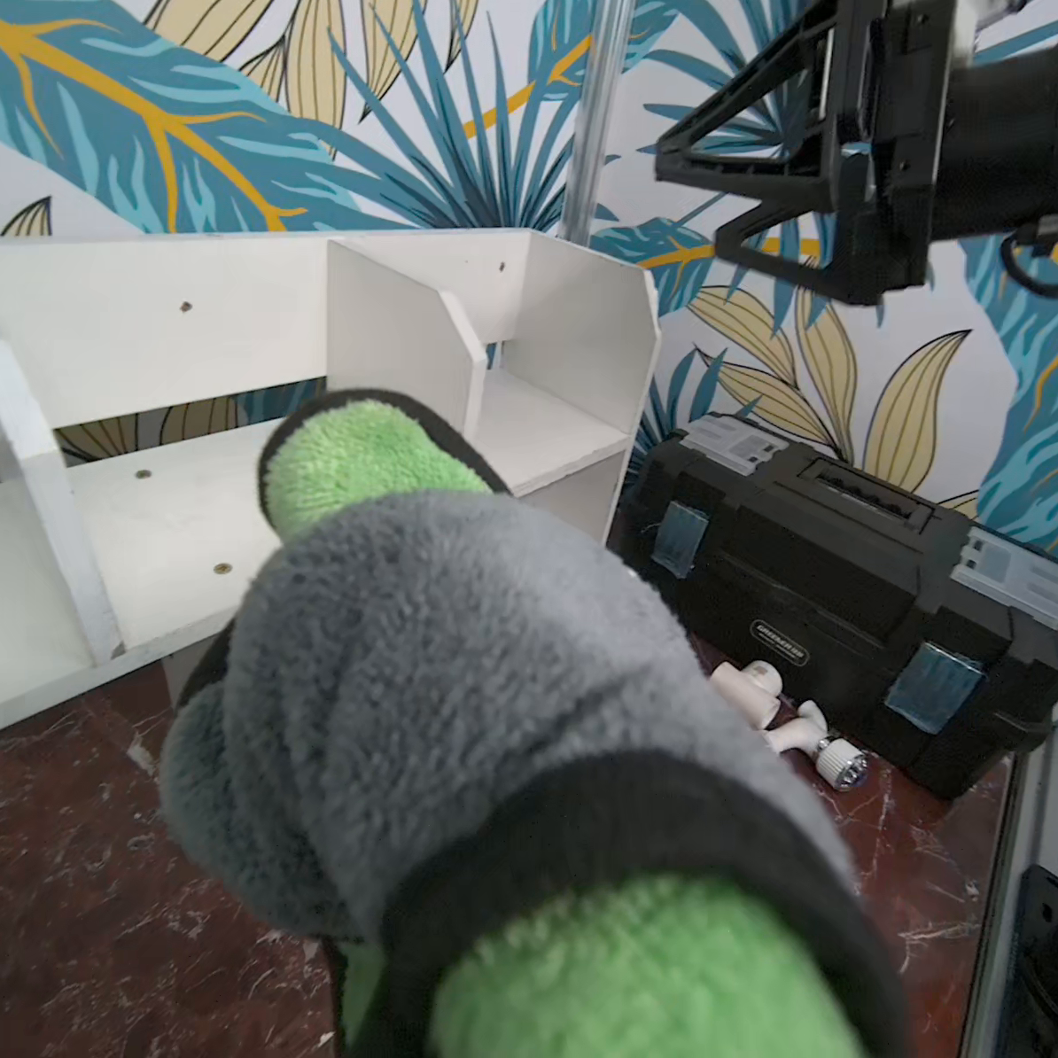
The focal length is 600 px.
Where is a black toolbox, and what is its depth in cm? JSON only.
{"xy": [917, 622], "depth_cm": 51.1}
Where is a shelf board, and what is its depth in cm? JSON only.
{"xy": [539, 440], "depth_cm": 44.7}
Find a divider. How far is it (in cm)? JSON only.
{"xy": [403, 341], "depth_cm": 34.3}
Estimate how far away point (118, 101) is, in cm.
44.6
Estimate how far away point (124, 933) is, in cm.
37.9
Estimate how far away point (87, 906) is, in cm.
38.8
